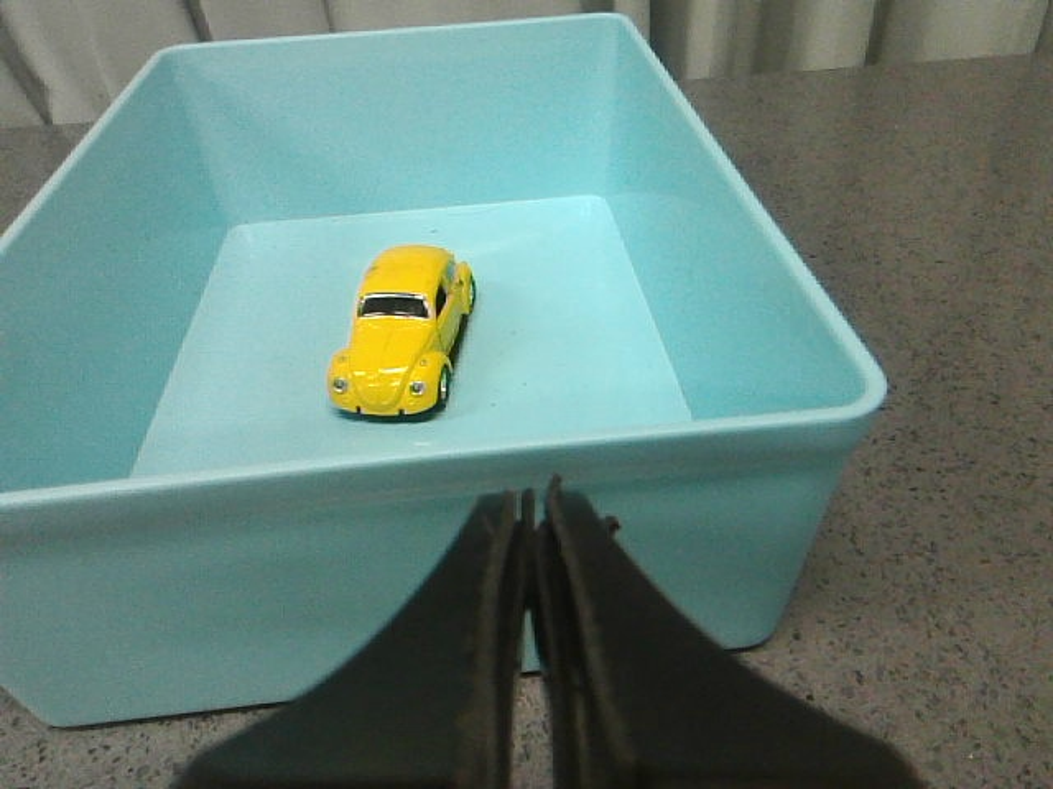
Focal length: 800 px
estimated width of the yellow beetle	4 centimetres
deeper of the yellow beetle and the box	the yellow beetle
